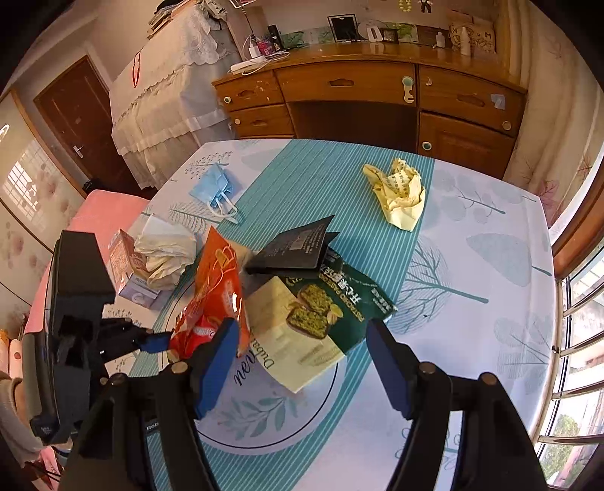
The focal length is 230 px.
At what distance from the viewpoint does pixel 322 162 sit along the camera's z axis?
298mm

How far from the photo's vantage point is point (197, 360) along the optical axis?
8.0cm

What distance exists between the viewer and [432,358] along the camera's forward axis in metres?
0.15

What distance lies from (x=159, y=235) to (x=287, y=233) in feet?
0.49

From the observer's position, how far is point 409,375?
0.229ft

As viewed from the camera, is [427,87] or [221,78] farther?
[221,78]

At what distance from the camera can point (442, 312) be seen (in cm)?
16.5

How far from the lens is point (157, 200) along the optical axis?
38.2 centimetres

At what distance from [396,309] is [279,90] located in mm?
872

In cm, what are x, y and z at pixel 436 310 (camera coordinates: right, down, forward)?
(11.2, 4.2, 16.8)

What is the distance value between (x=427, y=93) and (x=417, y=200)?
0.58 metres

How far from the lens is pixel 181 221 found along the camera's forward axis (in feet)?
1.04

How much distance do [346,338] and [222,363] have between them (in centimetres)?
10.1

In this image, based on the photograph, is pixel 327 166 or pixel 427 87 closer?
pixel 327 166

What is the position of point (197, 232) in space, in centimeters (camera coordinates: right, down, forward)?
(-14.5, -3.8, 29.3)

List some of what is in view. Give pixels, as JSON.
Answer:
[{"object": "green snack packet", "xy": [332, 302]}]

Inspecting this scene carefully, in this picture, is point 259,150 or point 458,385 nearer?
point 458,385

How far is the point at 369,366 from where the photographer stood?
161 mm
